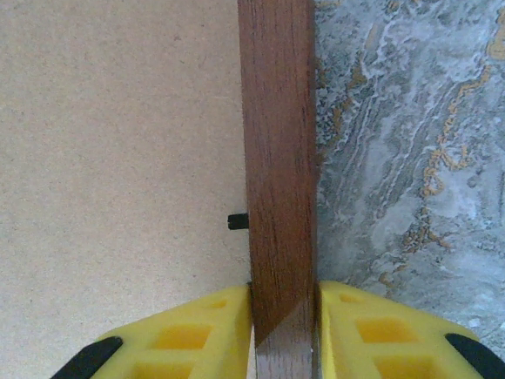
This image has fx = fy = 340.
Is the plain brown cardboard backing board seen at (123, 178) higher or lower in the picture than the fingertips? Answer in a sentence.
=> In the picture, the plain brown cardboard backing board seen at (123, 178) appears higher than the fingertips.
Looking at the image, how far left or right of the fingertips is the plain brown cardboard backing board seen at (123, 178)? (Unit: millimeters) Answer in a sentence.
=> Seen from the wrist camera, the plain brown cardboard backing board seen at (123, 178) is offset from the fingertips by 48 millimeters left.
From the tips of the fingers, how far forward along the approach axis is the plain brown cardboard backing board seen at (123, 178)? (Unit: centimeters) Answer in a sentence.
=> Along the gripper's pointing direction, the plain brown cardboard backing board seen at (123, 178) lies ahead of the fingertips by 2.2 centimeters.
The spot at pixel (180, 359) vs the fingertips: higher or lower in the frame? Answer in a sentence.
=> The spot at pixel (180, 359) is lower in the frame.
